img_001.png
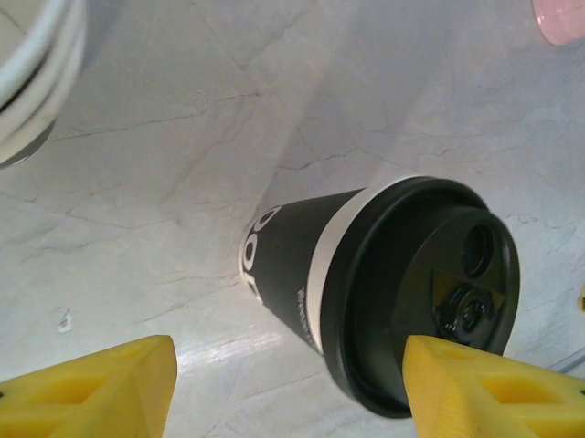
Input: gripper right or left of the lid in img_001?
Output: left
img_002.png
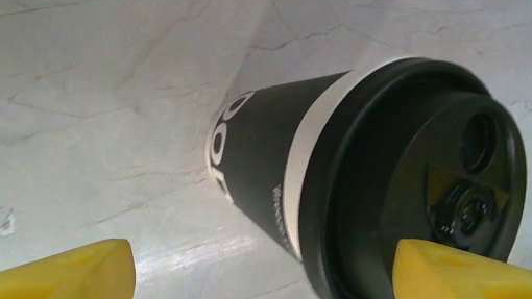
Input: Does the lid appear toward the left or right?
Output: right
